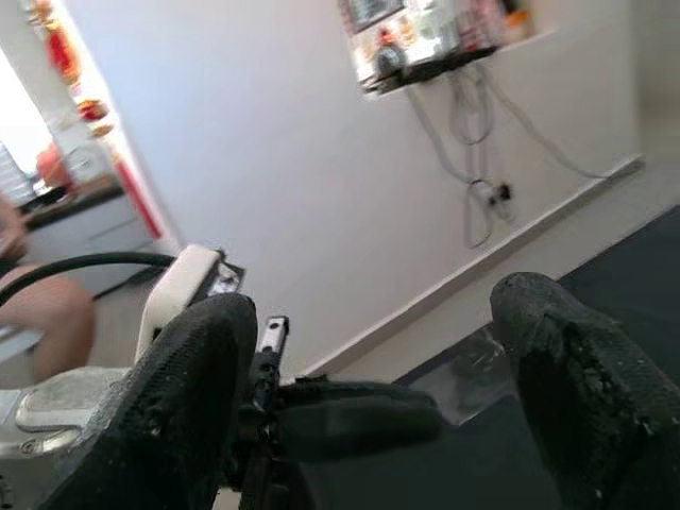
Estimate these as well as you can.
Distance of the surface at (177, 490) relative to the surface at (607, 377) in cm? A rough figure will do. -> 7 centimetres
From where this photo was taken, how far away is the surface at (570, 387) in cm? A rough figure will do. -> 7 centimetres
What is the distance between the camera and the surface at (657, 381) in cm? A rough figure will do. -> 6 centimetres
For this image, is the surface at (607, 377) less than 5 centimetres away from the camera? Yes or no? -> No
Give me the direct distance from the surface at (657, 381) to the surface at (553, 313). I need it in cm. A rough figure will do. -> 2 centimetres
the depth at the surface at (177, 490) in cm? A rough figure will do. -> 6 centimetres
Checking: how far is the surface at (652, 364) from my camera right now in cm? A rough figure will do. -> 6 centimetres
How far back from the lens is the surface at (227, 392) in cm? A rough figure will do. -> 8 centimetres
